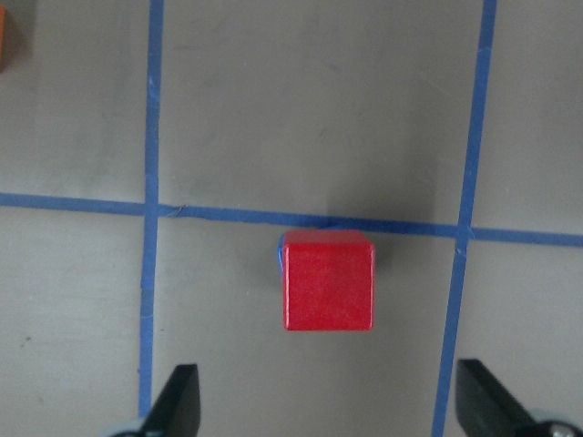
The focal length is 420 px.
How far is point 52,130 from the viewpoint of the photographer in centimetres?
31.0

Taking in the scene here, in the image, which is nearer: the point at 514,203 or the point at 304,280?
the point at 304,280

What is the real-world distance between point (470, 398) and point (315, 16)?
0.265 metres

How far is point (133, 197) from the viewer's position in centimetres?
31.6

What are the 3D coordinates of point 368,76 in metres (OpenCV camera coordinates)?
(0.052, -0.101, 0.307)

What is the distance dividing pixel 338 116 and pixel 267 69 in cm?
6.2

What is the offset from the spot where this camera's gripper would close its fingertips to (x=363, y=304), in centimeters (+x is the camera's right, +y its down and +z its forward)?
(2.5, -1.2, 7.0)

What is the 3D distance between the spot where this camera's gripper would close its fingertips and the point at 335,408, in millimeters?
204

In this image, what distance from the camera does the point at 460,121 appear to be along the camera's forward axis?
0.311m

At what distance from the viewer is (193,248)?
1.055 feet

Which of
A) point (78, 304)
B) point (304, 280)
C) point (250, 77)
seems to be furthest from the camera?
point (78, 304)

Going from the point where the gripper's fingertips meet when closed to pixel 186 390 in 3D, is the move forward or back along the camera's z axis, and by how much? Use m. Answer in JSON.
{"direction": "back", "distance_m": 0.031}

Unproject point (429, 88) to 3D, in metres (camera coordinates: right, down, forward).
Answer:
(0.097, -0.093, 0.308)

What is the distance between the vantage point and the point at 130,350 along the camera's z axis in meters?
0.331

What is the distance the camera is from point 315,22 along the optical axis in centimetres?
30.2

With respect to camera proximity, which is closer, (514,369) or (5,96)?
(5,96)

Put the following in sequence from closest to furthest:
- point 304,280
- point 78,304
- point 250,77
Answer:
1. point 304,280
2. point 250,77
3. point 78,304

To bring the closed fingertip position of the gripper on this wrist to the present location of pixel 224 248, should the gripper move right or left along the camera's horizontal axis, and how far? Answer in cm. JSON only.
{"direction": "left", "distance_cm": 6.6}

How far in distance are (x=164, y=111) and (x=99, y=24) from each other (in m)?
0.076

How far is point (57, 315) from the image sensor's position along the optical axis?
1.074 ft

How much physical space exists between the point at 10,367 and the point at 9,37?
0.827 ft

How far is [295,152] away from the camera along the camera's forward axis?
0.313m

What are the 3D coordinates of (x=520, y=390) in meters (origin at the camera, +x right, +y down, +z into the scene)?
(0.180, 0.141, 0.337)

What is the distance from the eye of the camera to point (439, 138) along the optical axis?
0.312 metres

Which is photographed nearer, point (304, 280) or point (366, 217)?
point (304, 280)

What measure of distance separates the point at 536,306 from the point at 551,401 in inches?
3.23

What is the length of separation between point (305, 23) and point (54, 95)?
7.49 inches
